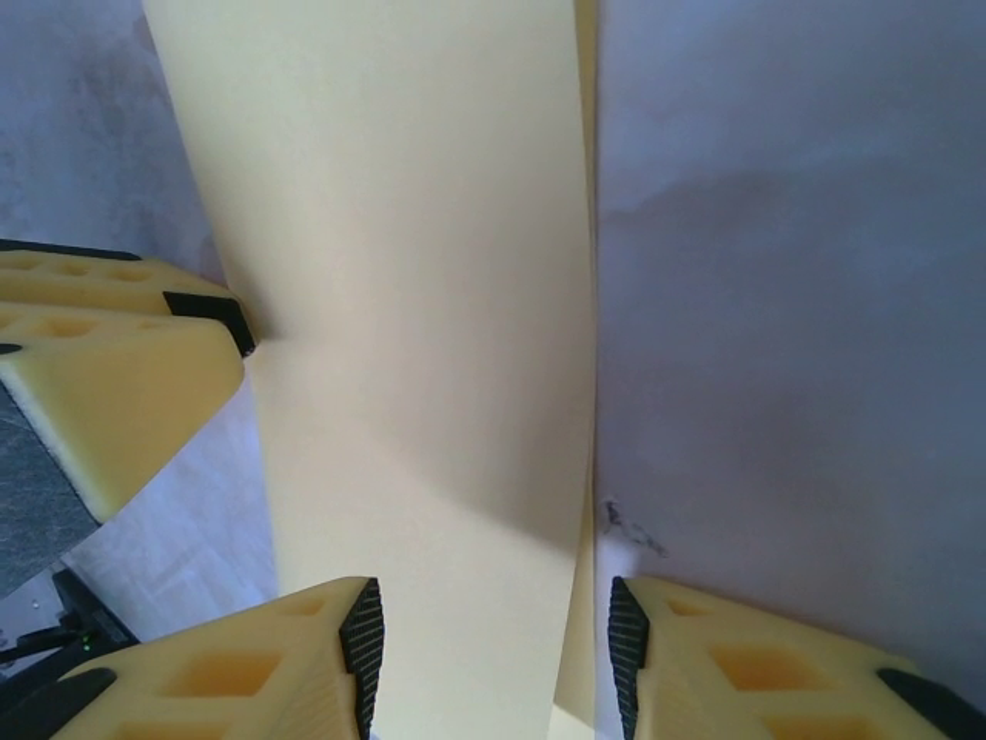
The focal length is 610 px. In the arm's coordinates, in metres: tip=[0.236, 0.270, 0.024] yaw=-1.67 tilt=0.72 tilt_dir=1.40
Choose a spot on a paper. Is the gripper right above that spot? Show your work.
Paper: at (385, 150)
Going straight down, the gripper lands at: (551, 559)
Gap right in the picture ≈ -0.034 m
Gap up in the picture ≈ 0.064 m
Picture right, in the arm's axes = (cos(yaw), sin(yaw)) = (cos(-1.67), sin(-1.67)) = (-0.099, -0.995)
Picture up, in the arm's axes = (-sin(yaw), cos(yaw)) = (0.995, -0.099)
Move = gap right · picture right + gap up · picture up = -0.034 · (-0.099, -0.995) + 0.064 · (0.995, -0.099) = (0.067, 0.027) m
New position = tip + move = (0.236, 0.270) + (0.067, 0.027) = (0.303, 0.297) m
Length of the move = √(0.067² + 0.027²) = 0.072 m
Lined up (within 0.02 m)? 0.072 ≥ 0.02, so no
